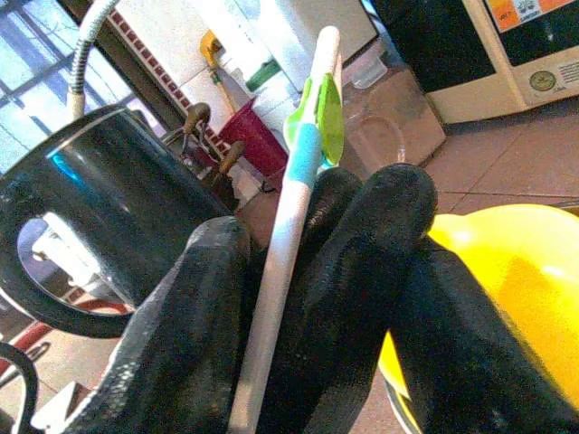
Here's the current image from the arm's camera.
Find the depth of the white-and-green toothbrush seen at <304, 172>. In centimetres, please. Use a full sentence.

The white-and-green toothbrush seen at <304, 172> appears at a camera distance of 8.7 cm.

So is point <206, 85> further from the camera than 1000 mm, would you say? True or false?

False

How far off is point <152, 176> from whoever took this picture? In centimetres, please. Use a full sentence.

From the lens, point <152, 176> is about 35.3 cm away.

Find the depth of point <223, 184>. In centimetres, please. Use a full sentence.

Seen from the camera, point <223, 184> lies at a depth of 54.6 cm.

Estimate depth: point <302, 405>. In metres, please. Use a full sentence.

Looking through the camera, point <302, 405> is about 0.064 m away.

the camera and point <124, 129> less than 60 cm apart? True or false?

True

